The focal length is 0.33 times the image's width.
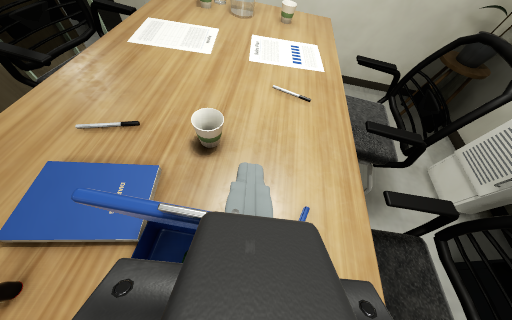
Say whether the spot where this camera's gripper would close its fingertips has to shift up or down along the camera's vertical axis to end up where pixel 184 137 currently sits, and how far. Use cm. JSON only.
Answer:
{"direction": "up", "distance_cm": 6.8}

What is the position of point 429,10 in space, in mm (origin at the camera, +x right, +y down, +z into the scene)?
(1346, -1159, 1432)

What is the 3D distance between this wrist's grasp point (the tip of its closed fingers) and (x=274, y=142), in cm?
34.0

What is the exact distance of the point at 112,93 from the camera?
521 mm

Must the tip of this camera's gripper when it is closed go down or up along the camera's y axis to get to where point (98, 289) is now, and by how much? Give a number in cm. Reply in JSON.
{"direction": "down", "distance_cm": 2.3}

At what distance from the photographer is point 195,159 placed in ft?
1.443

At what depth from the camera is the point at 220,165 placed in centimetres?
44.0

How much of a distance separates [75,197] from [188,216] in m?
0.099

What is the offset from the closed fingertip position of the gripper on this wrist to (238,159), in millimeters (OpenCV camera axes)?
(-38, -12, 287)

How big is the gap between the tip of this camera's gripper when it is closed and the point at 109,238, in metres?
0.309

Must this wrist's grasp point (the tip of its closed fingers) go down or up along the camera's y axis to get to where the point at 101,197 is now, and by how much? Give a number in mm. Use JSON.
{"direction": "down", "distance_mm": 21}

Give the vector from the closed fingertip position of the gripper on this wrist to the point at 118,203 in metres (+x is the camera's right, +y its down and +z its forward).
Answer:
(-0.111, 0.026, -0.012)

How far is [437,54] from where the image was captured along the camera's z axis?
0.824 m

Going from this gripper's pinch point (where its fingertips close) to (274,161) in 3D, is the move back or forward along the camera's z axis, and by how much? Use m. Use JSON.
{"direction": "forward", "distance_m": 0.297}

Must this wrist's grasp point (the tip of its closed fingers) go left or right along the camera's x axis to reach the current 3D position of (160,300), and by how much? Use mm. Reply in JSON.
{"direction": "left", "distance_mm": 19}

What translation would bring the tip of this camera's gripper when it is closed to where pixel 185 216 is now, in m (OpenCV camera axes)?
(-0.053, 0.036, -0.015)

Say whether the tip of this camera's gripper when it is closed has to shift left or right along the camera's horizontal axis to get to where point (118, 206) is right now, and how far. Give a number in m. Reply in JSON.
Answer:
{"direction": "left", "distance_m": 0.111}

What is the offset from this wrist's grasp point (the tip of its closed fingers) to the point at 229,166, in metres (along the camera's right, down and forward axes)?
(-0.058, 0.005, 0.273)
